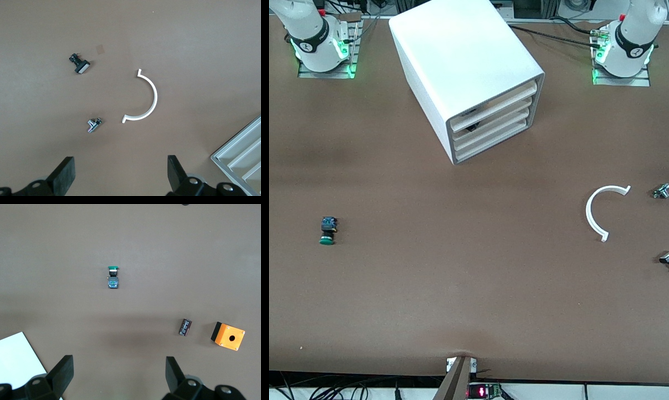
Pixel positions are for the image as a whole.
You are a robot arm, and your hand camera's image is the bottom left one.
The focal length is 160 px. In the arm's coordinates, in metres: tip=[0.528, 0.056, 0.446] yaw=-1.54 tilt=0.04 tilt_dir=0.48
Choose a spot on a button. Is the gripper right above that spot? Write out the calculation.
Button: pixel (112, 277)
Spot straight below the gripper: (129, 308)
Gap right in the image ≈ -0.058 m
Gap up in the image ≈ 0.116 m
Image right, in the arm's axes = (cos(yaw), sin(yaw)) = (cos(-1.54), sin(-1.54)) = (0.031, -1.000)
Image up, in the arm's axes = (-sin(yaw), cos(yaw)) = (1.000, 0.031)
Move = gap right * image right + gap up * image up = -0.058 * (0.031, -1.000) + 0.116 * (1.000, 0.031) = (0.114, 0.062) m
Goal = tip + move = (0.528, 0.056) + (0.114, 0.062) = (0.642, 0.118) m
Distance to move = sqrt(0.114^2 + 0.062^2) = 0.130 m
Lined up (within 0.02 m)? 0.130 >= 0.02, so no
